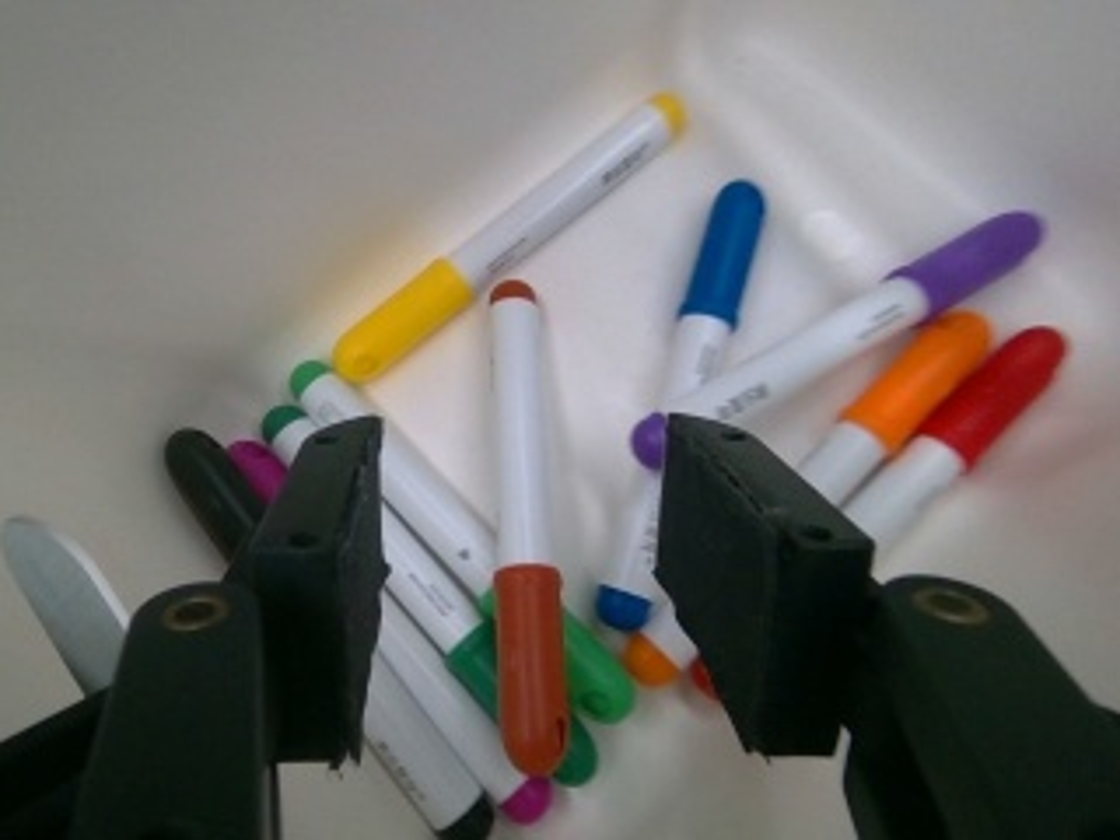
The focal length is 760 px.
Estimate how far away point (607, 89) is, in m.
0.242
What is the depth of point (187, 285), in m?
0.193
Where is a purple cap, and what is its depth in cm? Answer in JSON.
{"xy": [950, 271], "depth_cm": 21.1}
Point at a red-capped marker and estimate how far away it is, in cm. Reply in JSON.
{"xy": [960, 428], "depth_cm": 20.7}
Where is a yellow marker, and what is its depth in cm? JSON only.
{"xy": [425, 306], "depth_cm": 23.1}
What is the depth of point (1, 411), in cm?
15.2
